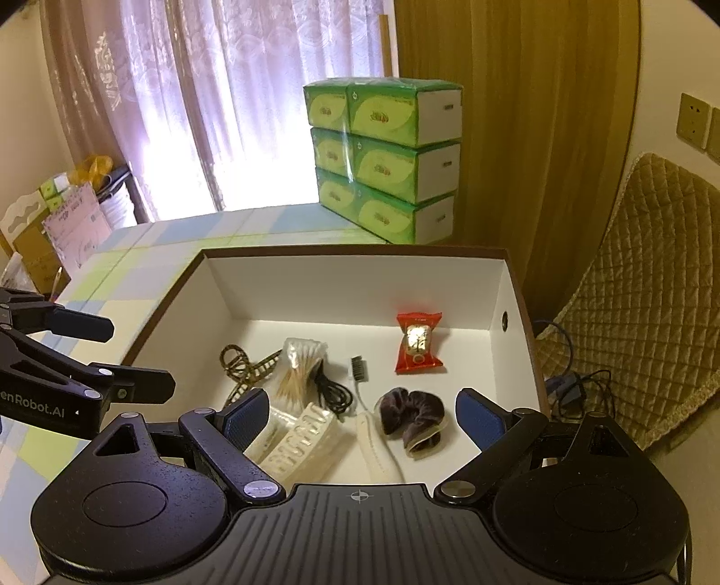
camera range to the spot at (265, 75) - 1111mm
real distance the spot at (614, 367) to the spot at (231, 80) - 1629mm
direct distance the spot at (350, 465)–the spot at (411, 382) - 108mm
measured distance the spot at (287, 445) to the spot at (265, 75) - 1434mm
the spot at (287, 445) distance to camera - 264mm
